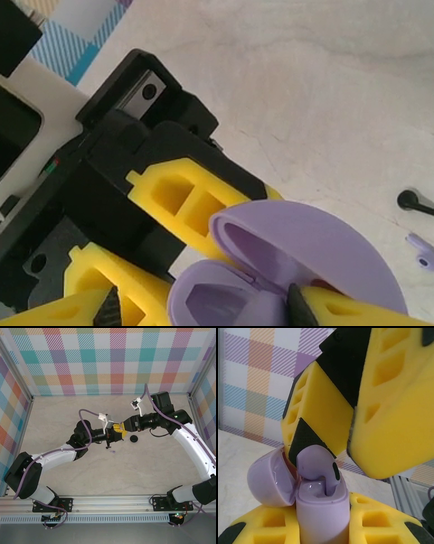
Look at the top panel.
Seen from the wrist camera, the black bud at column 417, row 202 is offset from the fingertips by 0.179 metres right.
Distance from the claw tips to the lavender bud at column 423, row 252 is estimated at 0.308 metres.
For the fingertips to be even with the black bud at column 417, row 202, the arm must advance 0.231 metres.
